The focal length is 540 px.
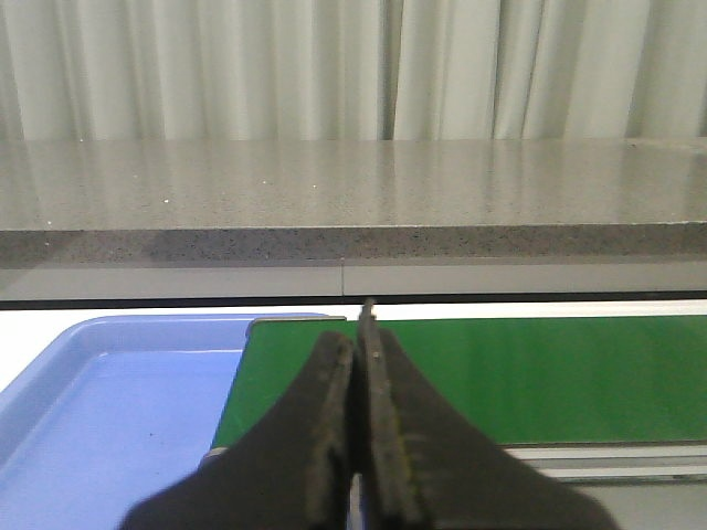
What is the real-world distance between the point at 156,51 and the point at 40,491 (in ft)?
3.15

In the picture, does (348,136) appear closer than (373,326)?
No

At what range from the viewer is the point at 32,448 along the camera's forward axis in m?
0.40

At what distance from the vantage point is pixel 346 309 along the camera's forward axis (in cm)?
61.1

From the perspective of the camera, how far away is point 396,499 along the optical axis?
0.07 metres

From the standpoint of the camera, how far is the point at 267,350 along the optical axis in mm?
401

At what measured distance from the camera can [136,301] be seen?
2.043 feet

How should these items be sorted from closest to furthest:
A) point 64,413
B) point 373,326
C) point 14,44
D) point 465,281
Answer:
1. point 373,326
2. point 64,413
3. point 465,281
4. point 14,44

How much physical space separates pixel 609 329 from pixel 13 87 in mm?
1200

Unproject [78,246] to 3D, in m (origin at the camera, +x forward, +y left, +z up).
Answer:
(0.593, 0.299, -0.007)

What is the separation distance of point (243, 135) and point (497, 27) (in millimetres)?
573

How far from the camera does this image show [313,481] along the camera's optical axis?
66 millimetres

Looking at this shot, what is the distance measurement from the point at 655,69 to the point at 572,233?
764mm

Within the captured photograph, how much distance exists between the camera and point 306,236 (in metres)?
0.60

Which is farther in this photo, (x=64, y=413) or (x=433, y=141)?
(x=433, y=141)

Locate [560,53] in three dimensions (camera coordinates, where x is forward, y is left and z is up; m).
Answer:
(1.126, -0.425, 0.386)

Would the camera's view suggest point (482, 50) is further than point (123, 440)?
Yes

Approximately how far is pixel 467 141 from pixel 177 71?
2.055 feet

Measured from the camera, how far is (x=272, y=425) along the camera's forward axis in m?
0.08

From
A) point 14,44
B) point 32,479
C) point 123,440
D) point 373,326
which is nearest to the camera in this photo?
point 373,326

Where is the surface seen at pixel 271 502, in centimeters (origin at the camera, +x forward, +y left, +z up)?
(6.1, 0.9, -3.0)

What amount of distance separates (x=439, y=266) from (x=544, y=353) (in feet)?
0.77

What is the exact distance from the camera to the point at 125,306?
624 millimetres
